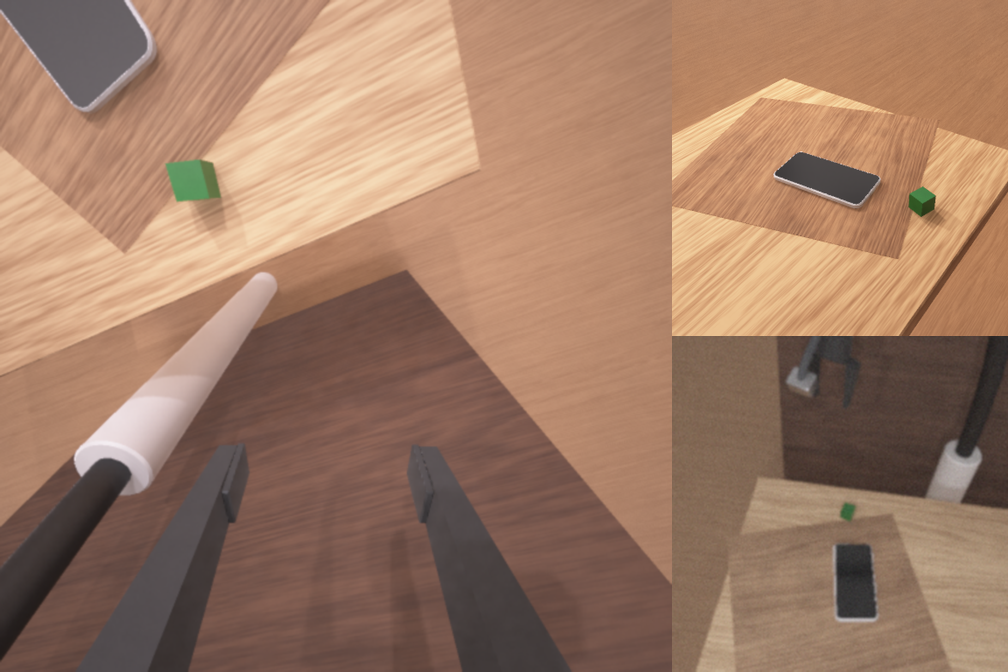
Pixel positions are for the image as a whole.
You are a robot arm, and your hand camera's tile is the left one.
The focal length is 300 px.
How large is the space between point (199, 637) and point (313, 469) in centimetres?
19.5

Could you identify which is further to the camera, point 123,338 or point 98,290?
point 123,338

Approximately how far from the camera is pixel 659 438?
134.9 cm

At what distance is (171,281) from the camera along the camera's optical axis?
28.0 cm

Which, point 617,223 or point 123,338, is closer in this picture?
point 617,223

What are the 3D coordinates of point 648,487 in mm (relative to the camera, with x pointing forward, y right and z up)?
(1484, 1529, -742)

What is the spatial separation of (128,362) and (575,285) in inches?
66.99

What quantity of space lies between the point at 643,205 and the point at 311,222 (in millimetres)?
1238

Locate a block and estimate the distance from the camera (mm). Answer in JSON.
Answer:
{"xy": [193, 180], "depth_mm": 220}

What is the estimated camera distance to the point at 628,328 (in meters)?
1.126

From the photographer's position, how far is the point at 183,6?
0.199 metres

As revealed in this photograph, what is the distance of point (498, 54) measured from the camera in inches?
31.34

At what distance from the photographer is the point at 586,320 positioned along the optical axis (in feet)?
3.654

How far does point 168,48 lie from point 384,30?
0.148m

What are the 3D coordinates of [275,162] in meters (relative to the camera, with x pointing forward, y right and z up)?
(0.237, -0.047, 0.136)

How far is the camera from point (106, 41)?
0.201m

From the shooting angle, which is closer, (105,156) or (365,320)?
(105,156)

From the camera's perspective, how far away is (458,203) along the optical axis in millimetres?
951
